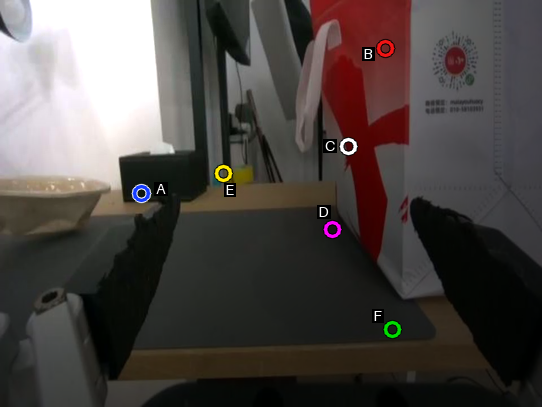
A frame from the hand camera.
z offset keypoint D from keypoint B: 213 millimetres
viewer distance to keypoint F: 270 millimetres
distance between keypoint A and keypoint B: 648 millimetres
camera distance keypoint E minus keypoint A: 396 millimetres
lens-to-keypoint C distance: 353 millimetres
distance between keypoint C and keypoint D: 178 millimetres
